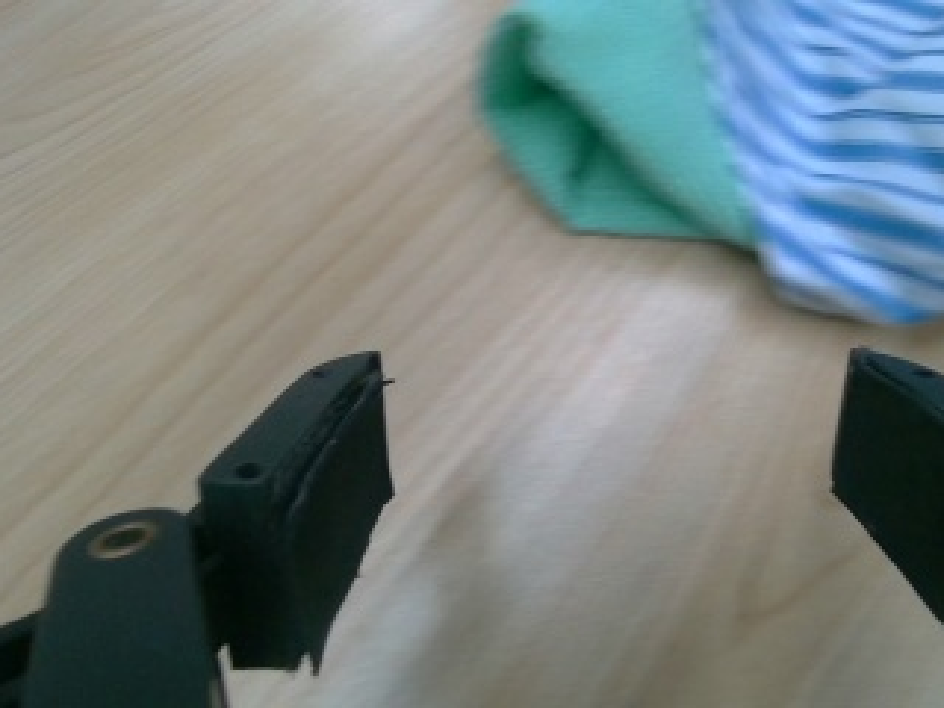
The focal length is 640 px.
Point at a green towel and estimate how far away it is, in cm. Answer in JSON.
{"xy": [597, 104], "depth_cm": 14.7}
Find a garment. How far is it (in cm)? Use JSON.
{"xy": [821, 131], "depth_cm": 15.2}
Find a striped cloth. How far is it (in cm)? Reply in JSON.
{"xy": [889, 104], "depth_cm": 14.2}
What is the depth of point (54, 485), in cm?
14.0
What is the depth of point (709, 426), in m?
0.14
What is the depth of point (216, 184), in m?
0.17
